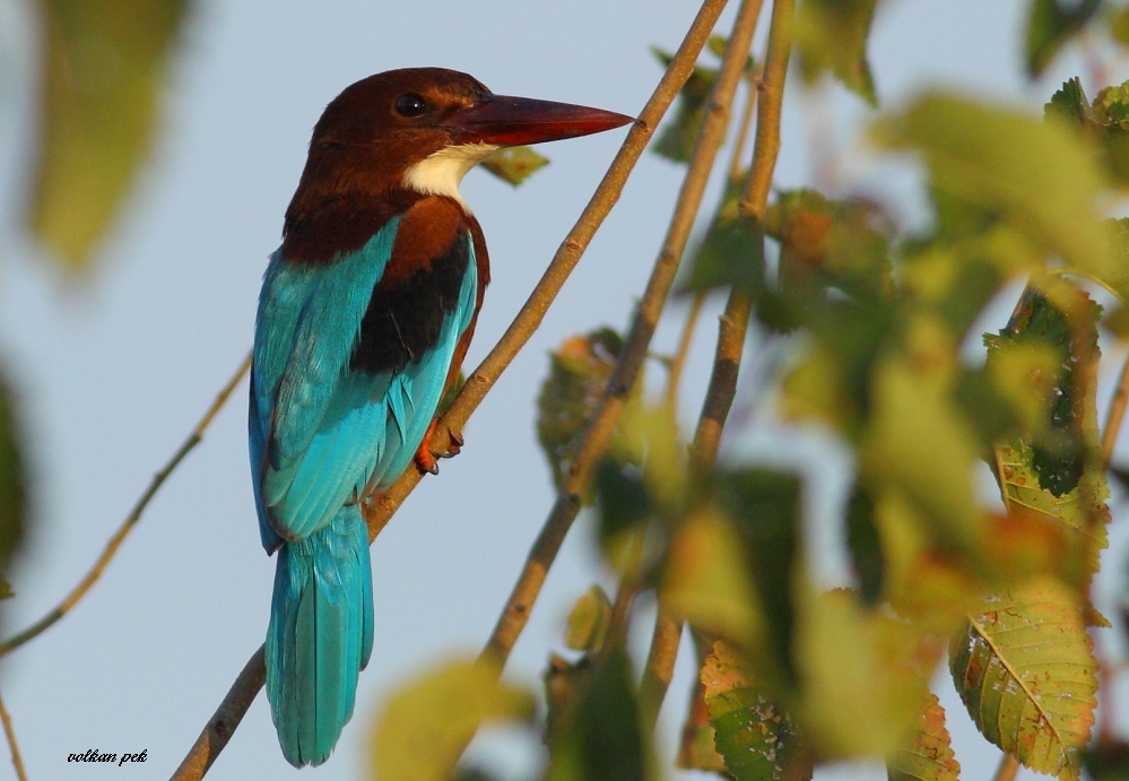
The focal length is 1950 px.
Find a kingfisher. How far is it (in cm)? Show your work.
Pixel: (367, 356)
Opposite edges: (283, 752), (435, 68)
Apparent size = sqrt((435 - 283)^2 + (752 - 68)^2) = 701 px
True size: about 22.0 cm
Distance = focal length * true size / apparent size = 1950 * 22.0 / 701 = 61.2 cm
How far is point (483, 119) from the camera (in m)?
0.682
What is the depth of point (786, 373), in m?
0.319
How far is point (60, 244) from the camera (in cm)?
27.2
